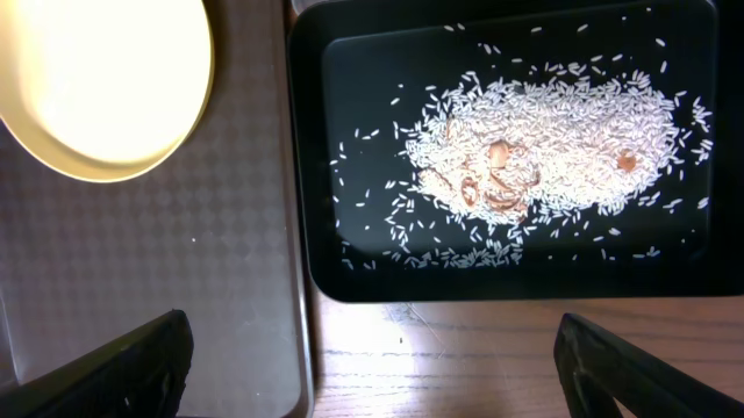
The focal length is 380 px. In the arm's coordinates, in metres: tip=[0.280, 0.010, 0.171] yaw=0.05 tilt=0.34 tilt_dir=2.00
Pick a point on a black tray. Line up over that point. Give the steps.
Black tray: at (314, 138)
Where the gripper would land: (403, 228)
Offset right in the picture ≈ -0.061 m
Offset up in the picture ≈ 0.063 m
Picture right, in the arm's axes = (cos(yaw), sin(yaw)) = (cos(0.05), sin(0.05)) = (0.999, 0.050)
Picture up, in the arm's axes = (-sin(yaw), cos(yaw)) = (-0.050, 0.999)
Move = offset right · picture right + offset up · picture up = -0.061 · (0.999, 0.050) + 0.063 · (-0.050, 0.999) = (-0.064, 0.060) m
Goal = tip + move = (0.280, 0.010) + (-0.064, 0.060) = (0.216, 0.070) m
Length of the move = √((-0.064)² + 0.060²) = 0.088 m
Lined up before the move (within 0.02 m)? 0.088 ≥ 0.02, so no
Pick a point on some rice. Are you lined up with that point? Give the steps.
Rice: at (546, 128)
Where the gripper would land: (403, 228)
Offset right in the picture ≈ 0.095 m
Offset up in the picture ≈ 0.070 m
Picture right, in the arm's axes = (cos(yaw), sin(yaw)) = (cos(0.05), sin(0.05)) = (0.999, 0.050)
Picture up, in the arm's axes = (-sin(yaw), cos(yaw)) = (-0.050, 0.999)
Move = offset right · picture right + offset up · picture up = 0.095 · (0.999, 0.050) + 0.070 · (-0.050, 0.999) = (0.091, 0.075) m
Goal = tip + move = (0.280, 0.010) + (0.091, 0.075) = (0.371, 0.085) m
Length of the move = √(0.091² + 0.075²) = 0.118 m
Lined up (within 0.02 m)? 0.118 ≥ 0.02, so no
